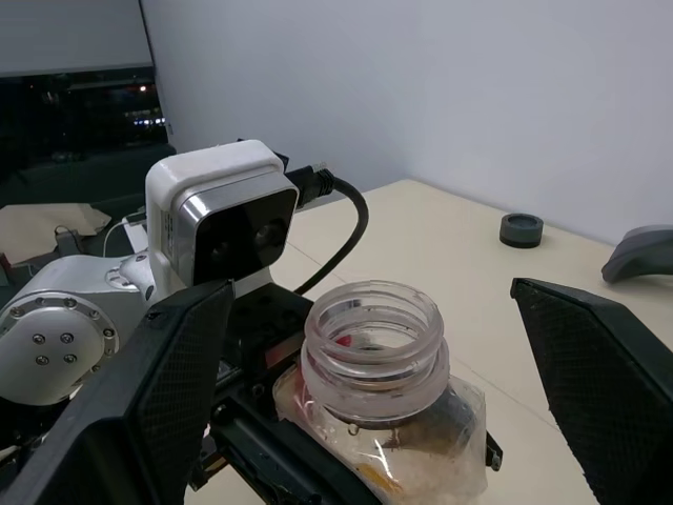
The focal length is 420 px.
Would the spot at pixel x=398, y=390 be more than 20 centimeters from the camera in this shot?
No
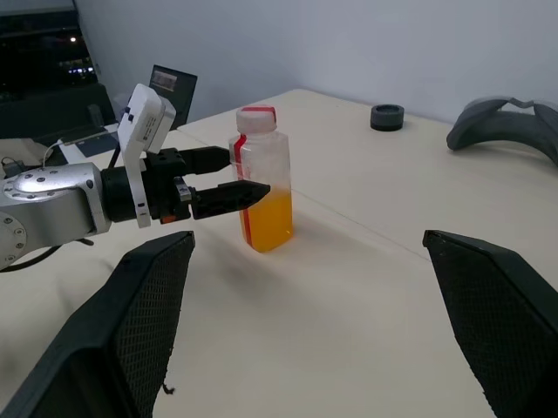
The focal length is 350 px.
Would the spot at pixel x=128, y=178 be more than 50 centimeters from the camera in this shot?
No
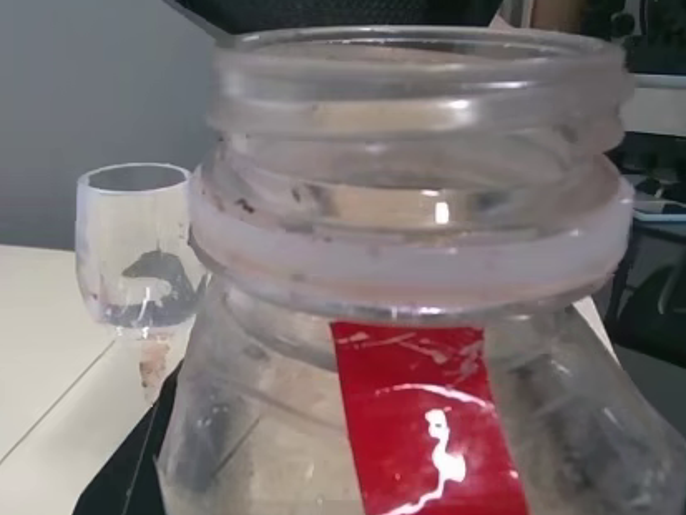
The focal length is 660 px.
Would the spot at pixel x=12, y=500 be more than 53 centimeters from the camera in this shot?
No
